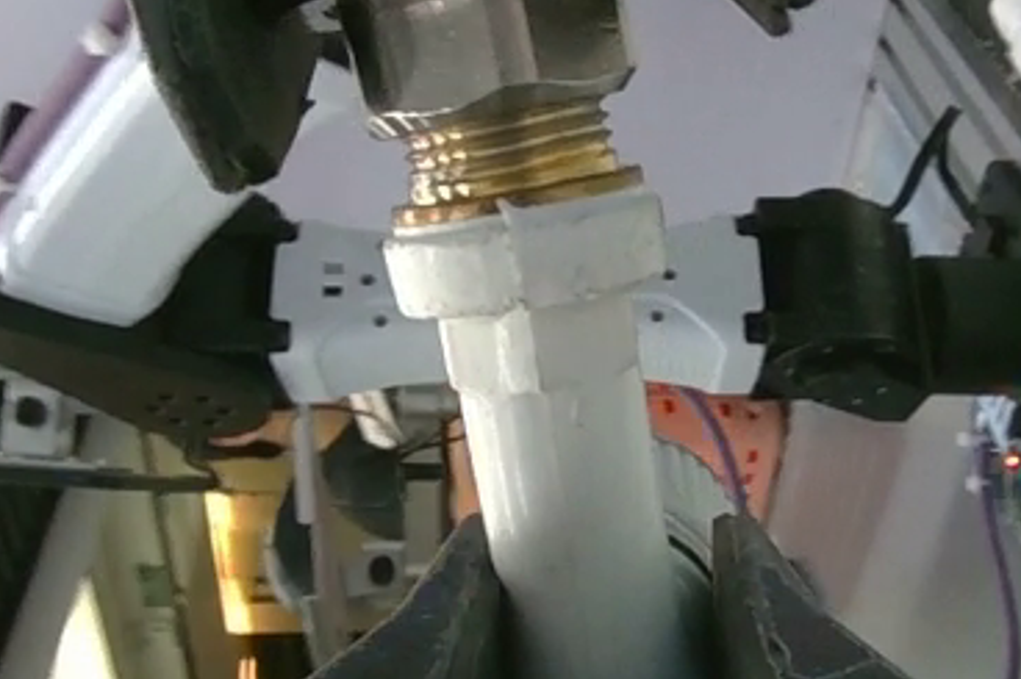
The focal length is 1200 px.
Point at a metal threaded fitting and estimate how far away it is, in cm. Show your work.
Location: (534, 159)
Edges: (412, 179), (609, 143)
Size in pixels = sqrt((609 - 412)^2 + (179 - 143)^2) = 200 px
True size ≈ 1.8 cm
Distance = focal length * true size / size in pixels = 1200 * 1.8 / 200 = 10.8 cm
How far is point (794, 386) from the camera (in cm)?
49.6
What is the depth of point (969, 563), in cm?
62.3
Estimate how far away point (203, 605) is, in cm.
497.5
